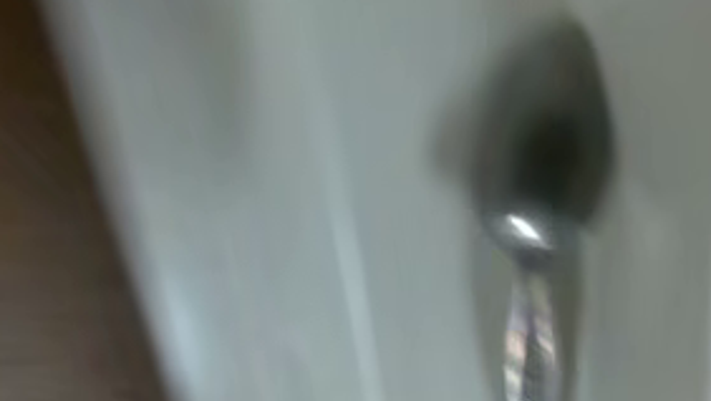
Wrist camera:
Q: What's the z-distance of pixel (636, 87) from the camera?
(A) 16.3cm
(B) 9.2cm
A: (A) 16.3cm
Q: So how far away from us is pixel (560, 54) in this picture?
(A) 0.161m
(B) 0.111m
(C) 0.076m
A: (A) 0.161m
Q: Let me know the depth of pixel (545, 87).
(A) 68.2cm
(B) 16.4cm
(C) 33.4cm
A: (B) 16.4cm
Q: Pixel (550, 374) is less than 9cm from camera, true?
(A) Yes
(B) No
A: (B) No
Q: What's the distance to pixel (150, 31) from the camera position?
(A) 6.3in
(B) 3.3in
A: (A) 6.3in
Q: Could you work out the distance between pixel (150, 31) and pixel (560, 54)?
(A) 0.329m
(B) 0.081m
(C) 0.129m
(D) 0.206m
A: (B) 0.081m
